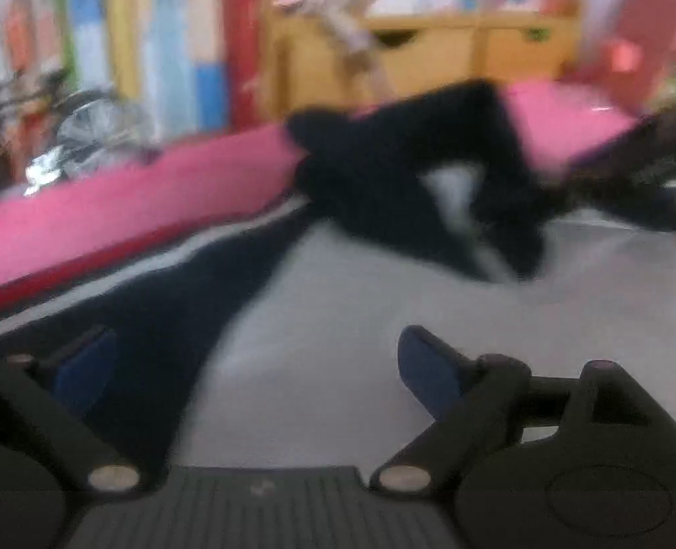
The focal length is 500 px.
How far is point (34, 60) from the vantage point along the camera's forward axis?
26.0 cm

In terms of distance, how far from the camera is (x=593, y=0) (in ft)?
1.73

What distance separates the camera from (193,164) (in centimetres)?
31.8

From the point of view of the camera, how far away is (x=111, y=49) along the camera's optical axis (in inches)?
11.98

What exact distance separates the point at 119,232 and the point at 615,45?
56.5cm

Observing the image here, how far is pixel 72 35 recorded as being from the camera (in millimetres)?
278

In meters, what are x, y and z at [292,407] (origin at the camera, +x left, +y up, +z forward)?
(0.014, -0.044, 0.159)

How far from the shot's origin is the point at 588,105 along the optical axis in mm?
501

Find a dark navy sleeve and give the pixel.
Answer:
[415,170]

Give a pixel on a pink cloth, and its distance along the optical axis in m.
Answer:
(63, 217), 0.254 m

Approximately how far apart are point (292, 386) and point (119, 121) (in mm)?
236

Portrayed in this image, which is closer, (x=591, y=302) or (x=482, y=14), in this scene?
(x=591, y=302)

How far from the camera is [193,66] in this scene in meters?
0.34

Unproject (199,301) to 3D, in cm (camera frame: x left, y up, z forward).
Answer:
(5.4, -1.1, 19.0)

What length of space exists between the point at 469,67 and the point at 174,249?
381 mm

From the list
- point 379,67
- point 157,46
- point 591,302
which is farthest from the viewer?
point 379,67

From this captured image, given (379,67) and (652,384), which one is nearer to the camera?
(652,384)

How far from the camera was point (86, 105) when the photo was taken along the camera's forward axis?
285 mm
